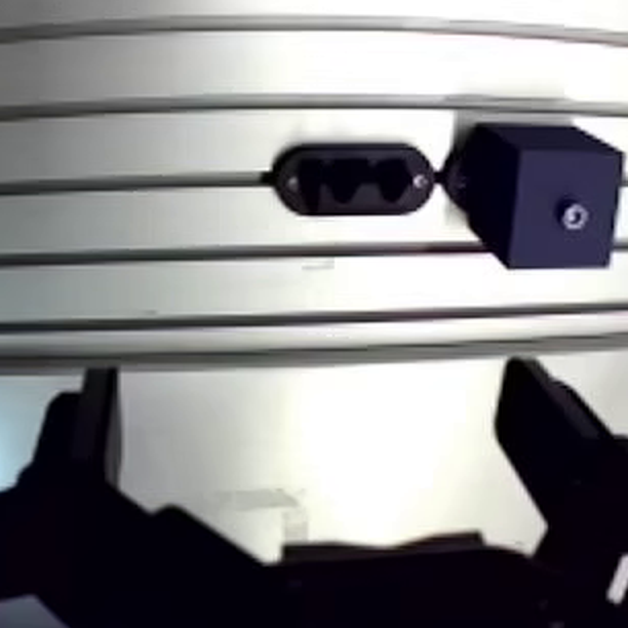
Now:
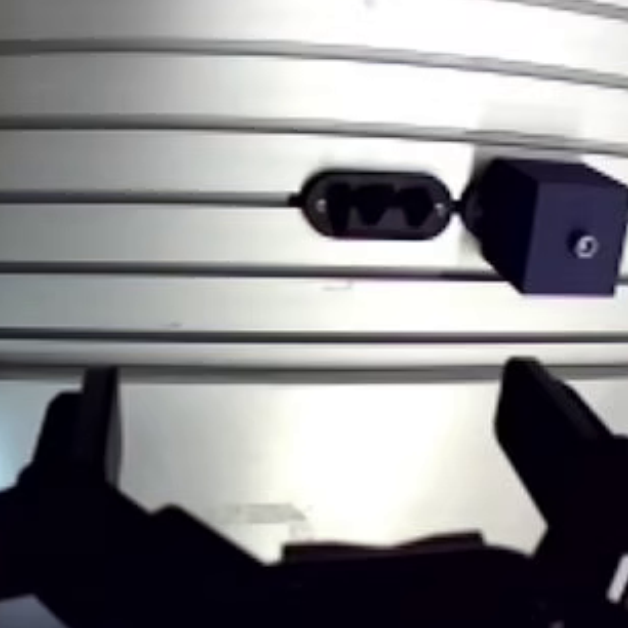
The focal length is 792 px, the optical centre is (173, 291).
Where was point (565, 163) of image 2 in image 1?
[553, 126]
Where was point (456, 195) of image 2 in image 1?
[437, 166]
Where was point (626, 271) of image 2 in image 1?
[623, 237]
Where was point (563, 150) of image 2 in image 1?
[551, 113]
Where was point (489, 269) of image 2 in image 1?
[476, 241]
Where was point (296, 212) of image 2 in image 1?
[269, 191]
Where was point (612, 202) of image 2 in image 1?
[602, 167]
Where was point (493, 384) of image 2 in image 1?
[491, 365]
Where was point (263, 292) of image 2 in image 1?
[242, 274]
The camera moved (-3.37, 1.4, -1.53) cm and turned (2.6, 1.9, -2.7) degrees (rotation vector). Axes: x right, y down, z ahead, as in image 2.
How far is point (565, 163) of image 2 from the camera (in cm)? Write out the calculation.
Same point in image 1: (553, 126)
Lens distortion: too large to triangulate
Depth by eye ≈ 50.2 cm
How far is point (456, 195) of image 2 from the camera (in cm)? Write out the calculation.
Same point in image 1: (437, 166)
Lens distortion: too large to triangulate
Depth by eye ≈ 51.7 cm
